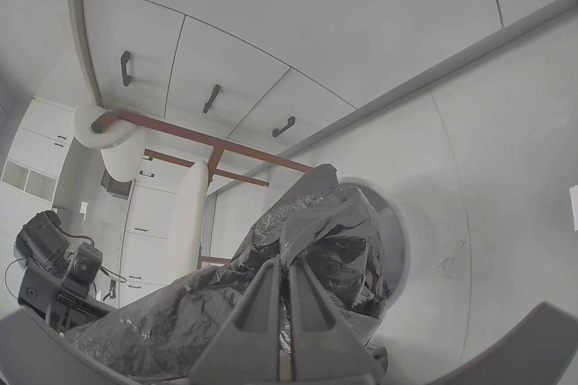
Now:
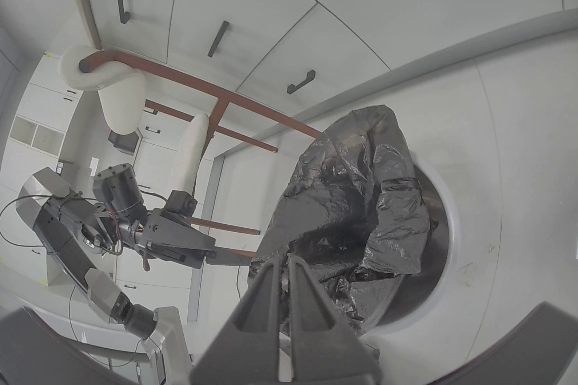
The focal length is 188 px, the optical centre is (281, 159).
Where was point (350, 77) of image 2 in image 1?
[324, 119]
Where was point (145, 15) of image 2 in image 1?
[145, 78]
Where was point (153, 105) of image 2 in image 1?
[151, 153]
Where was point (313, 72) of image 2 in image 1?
[293, 118]
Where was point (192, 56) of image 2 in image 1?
[188, 112]
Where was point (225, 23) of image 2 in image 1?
[217, 86]
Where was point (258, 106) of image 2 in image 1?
[249, 151]
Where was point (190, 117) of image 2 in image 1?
[190, 164]
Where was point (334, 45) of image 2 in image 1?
[308, 97]
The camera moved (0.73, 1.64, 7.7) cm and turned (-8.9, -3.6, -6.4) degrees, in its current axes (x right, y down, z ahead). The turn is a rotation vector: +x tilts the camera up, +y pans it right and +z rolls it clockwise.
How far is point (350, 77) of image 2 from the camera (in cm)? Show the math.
In image 1: (324, 119)
Lens distortion: too large to triangulate
Estimated depth ~ 40.5 cm
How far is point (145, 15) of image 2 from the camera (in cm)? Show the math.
In image 1: (145, 78)
Lens distortion: too large to triangulate
Estimated depth ~ 27.7 cm
